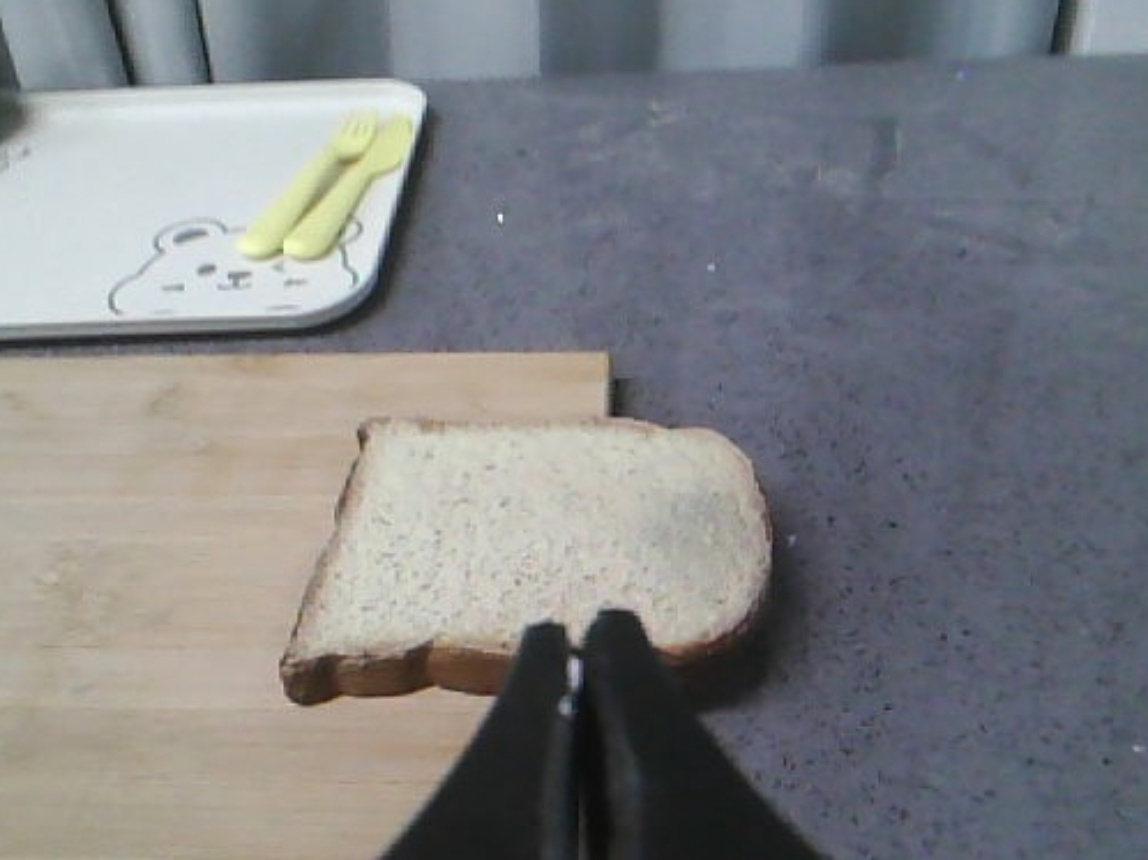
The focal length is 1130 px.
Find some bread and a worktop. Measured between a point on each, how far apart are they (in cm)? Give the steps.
Bread: pixel (535, 549), depth ≈ 34.7 cm
Worktop: pixel (994, 328), depth ≈ 48.0 cm
Difference in the image plane ≈ 20.4 cm
Depth difference = 48.0 - 34.7 = 13.3 cm
Straight-line distance = √(difference in the image plane² + depth difference²) = √(20.4² + 13.3²) = 24.4 cm
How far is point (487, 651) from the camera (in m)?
0.32
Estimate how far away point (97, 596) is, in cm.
36.6
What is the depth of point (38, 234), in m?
0.59
